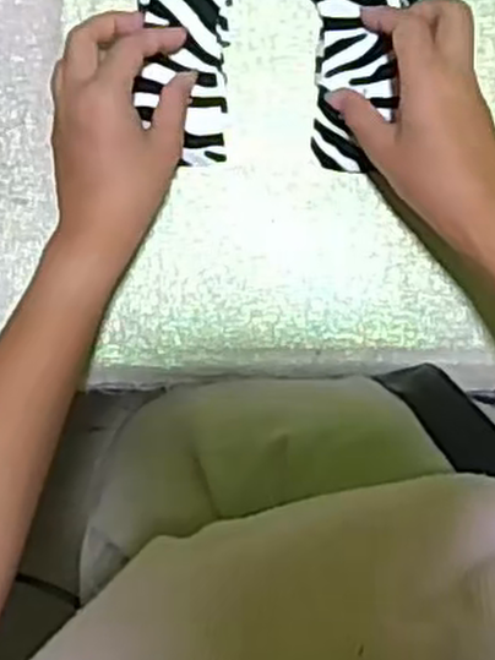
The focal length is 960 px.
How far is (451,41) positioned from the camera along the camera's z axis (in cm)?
47.2

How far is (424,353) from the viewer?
553 millimetres

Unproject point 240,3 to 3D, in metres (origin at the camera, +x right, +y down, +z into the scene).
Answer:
(-0.004, -0.183, 0.521)

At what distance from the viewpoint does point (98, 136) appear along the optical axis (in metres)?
0.467

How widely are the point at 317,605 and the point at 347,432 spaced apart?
0.506 ft

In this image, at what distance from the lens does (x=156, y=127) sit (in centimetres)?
49.2

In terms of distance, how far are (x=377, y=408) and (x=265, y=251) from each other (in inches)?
5.57

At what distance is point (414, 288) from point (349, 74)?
0.414 feet

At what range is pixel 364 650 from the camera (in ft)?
0.893

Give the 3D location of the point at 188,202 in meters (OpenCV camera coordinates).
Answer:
(-0.034, -0.073, 0.537)

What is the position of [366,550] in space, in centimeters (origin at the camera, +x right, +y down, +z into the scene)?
(3.5, 6.5, 29.2)

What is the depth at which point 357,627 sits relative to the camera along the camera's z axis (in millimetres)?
276

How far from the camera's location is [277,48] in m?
0.527

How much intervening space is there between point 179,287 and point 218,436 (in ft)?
0.404

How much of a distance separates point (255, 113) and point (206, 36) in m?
0.051

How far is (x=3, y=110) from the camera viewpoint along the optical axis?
53.3 centimetres

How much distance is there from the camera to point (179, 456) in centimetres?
46.2

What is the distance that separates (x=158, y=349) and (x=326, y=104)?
0.548 ft
